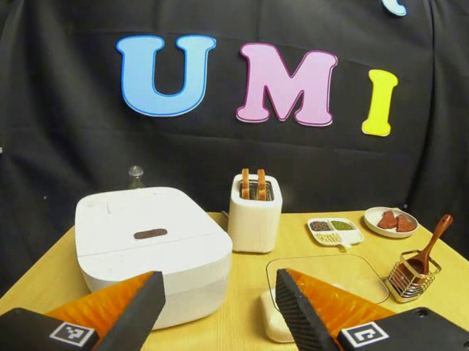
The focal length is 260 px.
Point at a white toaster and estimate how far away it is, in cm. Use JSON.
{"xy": [256, 216], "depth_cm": 56.8}
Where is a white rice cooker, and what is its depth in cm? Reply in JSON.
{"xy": [152, 258], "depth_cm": 29.6}
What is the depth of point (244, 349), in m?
0.305
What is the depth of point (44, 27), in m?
0.655
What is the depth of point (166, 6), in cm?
72.2
